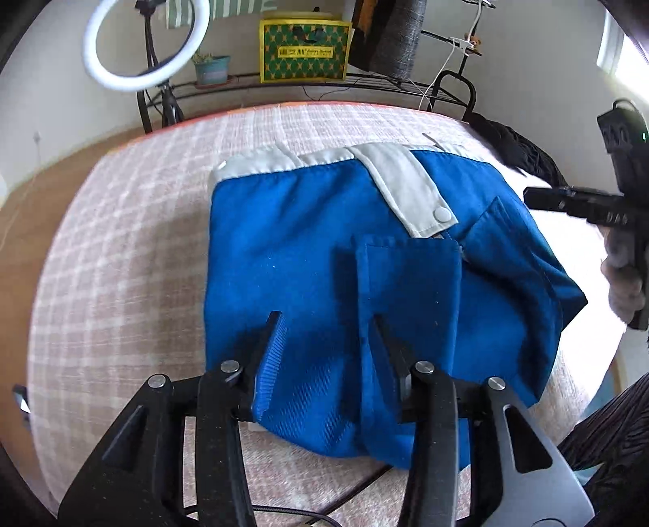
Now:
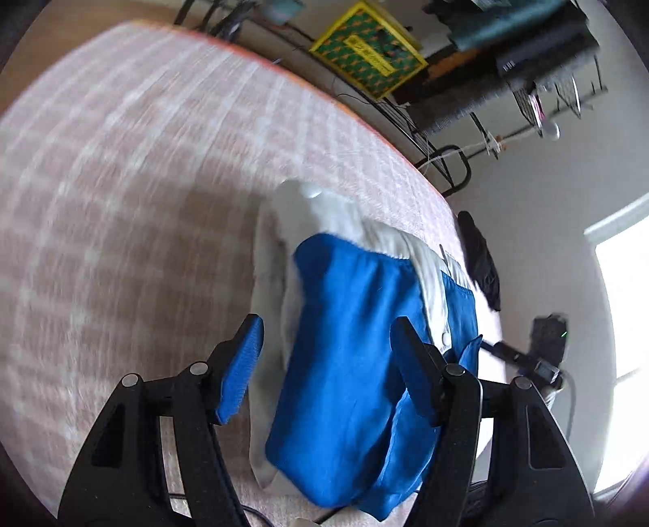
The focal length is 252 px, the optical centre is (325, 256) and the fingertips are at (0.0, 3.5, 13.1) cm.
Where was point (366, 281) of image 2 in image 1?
[279, 197]
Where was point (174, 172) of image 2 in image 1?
[161, 215]
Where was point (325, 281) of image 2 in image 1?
[225, 214]
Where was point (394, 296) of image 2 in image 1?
[323, 194]
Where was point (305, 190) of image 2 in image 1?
[216, 169]
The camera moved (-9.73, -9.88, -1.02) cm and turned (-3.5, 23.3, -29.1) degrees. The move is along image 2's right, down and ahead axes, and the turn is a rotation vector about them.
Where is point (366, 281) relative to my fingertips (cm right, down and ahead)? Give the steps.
In image 1: (279, 197)
Lens distortion: small
Without the rotation = (279, 197) rotated by (3.5, -23.3, 29.1) degrees = (209, 125)
Shift in x = 209 - 366 = -157 px
Pixels from centre = 209 - 325 = -116 px
Depth = (focal length × move right - pixels from centre × move ahead) / shift = (252 × (-9.73) - (-116) × (-1.02)) / (-157) = (-2451.96 - 118.32) / (-157) = -2570.28 / (-157) = 16.4 cm
Right of the camera = (x - centre x) × depth / focal length = (366 - 325) × 16.4 / 252 = 2.7 cm
Down from the camera = (y - centre y) × depth / focal length = (281 - 256) × 16.4 / 252 = 1.6 cm
From the fingertips = (right, down, depth) - fingertips = (2.7, 1.6, 16.4) - (0.0, 3.5, 13.1) = (2.7, -1.9, 3.3) cm
If I closed now, would that point be between the fingertips? no
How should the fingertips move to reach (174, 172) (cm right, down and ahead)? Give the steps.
In image 1: (161, 215)
Lens distortion: too large to triangulate
Depth by eye ≈ 15.8 cm
Right of the camera ≈ -11.4 cm
Down from the camera ≈ -6.4 cm
From the fingertips = (right, down, depth) - fingertips = (-11.4, -6.4, 15.8) - (0.0, 3.5, 13.1) = (-11.4, -9.9, 2.7) cm
If I closed now, would that point be between the fingertips? no
